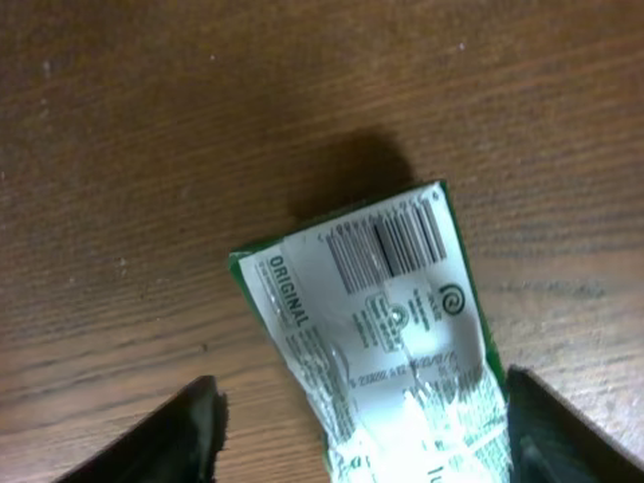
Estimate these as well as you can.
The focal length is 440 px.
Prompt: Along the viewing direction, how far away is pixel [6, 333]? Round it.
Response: 15 cm

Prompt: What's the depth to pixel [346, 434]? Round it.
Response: 11 cm

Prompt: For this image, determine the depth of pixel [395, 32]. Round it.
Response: 12 cm

